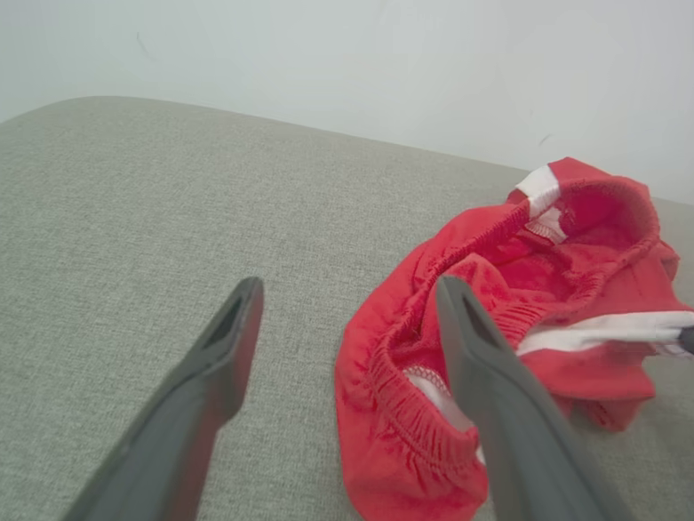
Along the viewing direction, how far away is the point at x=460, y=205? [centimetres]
34.5 cm

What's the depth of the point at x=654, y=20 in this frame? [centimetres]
54.0 cm

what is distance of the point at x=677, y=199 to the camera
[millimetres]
662 mm

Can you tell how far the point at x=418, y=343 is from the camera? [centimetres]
18.9 cm

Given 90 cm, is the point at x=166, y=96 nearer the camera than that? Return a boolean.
True

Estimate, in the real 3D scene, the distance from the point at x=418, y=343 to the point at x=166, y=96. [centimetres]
58.2 cm

